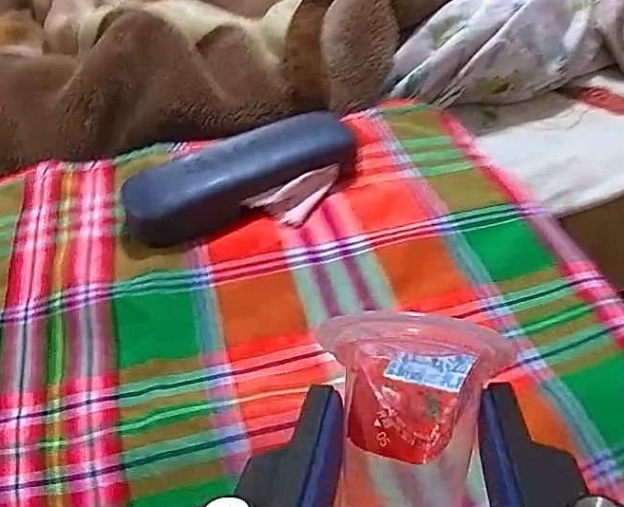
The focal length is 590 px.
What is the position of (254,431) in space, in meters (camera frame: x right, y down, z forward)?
(-0.024, 0.070, 0.224)

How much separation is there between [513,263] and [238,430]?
0.164 m

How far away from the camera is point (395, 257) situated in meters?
0.298

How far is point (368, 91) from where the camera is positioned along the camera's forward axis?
0.511m

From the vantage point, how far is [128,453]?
216 millimetres

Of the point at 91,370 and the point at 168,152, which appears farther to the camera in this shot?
the point at 168,152

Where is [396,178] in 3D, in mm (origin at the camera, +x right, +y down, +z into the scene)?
(51, -46, 350)

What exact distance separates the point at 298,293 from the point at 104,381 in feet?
0.332

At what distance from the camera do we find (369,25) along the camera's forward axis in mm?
517

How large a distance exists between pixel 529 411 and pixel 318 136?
7.81 inches

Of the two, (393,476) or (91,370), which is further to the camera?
(91,370)

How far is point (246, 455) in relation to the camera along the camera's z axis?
0.708 feet

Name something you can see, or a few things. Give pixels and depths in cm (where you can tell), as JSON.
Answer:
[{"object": "dark blue glasses case", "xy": [240, 177]}, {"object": "clear plastic cup", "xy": [410, 410]}, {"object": "plaid cloth", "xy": [40, 372], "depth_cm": 24.8}, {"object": "crumpled paper scrap", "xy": [297, 197], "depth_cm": 32.6}]

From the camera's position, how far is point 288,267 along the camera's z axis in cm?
29.5

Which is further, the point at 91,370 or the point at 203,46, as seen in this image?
the point at 203,46

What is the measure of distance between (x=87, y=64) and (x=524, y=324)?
0.414m

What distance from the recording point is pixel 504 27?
56.7 cm

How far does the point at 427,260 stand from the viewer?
296 mm
